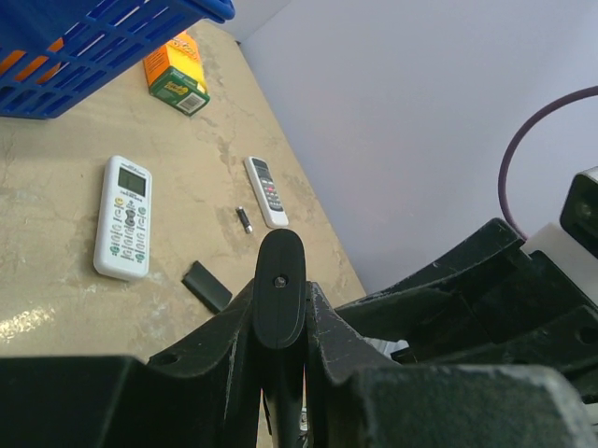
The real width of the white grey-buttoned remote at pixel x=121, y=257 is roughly 1.8 inches.
